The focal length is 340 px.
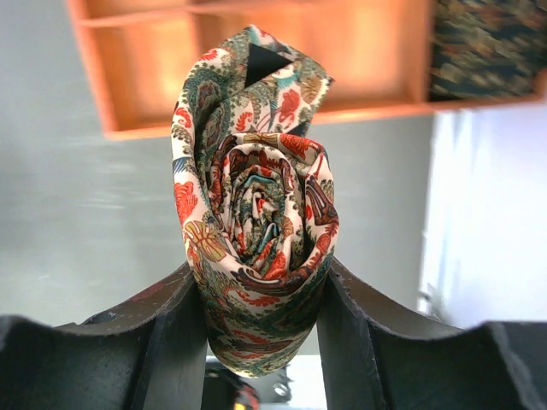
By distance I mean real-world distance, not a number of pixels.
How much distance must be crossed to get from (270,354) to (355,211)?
251 mm

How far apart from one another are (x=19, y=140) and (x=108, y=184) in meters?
0.099

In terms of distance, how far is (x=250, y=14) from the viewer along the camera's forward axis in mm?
275

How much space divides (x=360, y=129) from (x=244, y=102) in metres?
0.209

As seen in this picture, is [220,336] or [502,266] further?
[502,266]

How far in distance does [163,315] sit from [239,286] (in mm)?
21

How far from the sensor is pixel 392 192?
13.18 inches

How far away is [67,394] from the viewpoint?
1.68 inches

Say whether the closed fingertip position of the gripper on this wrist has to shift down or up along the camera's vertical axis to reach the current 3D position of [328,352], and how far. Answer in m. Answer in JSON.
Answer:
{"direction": "down", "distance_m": 0.026}

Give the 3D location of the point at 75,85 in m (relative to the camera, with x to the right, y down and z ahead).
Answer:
(-0.187, -0.115, 0.313)

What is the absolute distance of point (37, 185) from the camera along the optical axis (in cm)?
36.1

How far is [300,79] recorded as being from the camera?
0.134m

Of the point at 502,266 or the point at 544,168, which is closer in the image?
the point at 544,168

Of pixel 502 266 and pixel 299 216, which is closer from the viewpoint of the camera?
pixel 299 216

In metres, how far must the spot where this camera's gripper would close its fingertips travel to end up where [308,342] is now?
0.322

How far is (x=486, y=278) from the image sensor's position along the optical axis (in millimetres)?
308

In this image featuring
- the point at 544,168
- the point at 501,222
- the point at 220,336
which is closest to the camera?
the point at 220,336

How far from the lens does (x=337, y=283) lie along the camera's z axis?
10.1 cm

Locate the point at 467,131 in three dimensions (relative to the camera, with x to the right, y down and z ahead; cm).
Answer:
(17.6, -6.9, 30.2)

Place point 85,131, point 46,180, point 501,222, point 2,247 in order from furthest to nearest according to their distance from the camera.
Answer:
point 2,247, point 46,180, point 85,131, point 501,222

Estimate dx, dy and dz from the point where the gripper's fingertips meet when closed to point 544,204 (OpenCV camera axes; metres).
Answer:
(0.191, -0.022, 0.080)

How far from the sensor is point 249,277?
8.6 cm

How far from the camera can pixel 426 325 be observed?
2.68 inches

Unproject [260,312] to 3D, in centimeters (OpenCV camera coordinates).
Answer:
(-0.4, 3.0, 9.5)

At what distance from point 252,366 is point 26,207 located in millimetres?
376

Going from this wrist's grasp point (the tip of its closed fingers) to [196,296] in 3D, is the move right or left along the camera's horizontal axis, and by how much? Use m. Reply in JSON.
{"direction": "left", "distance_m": 0.019}

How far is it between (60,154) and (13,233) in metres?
0.130
